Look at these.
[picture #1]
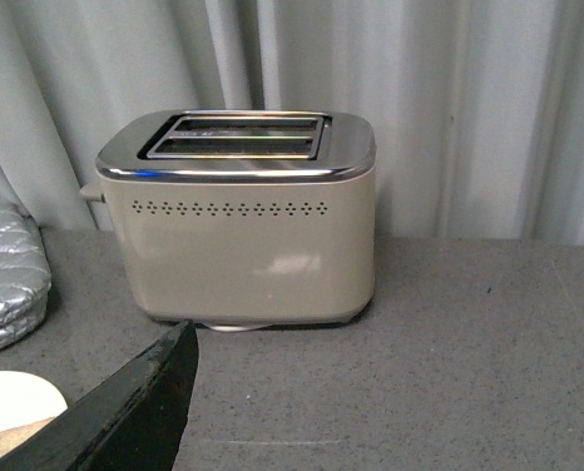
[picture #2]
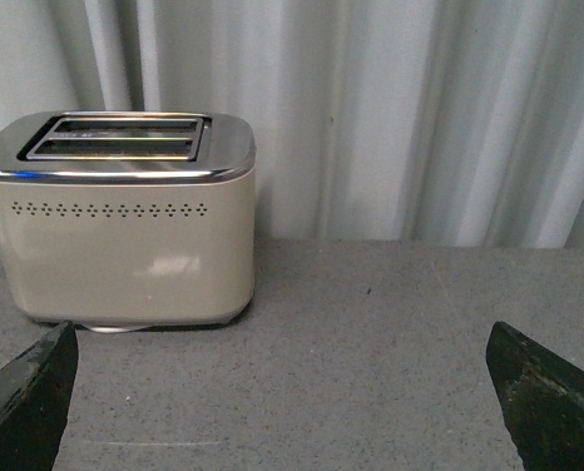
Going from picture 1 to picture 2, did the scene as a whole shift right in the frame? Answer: no
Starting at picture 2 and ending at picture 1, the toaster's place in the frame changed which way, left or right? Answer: right
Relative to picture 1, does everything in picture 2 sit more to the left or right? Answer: left
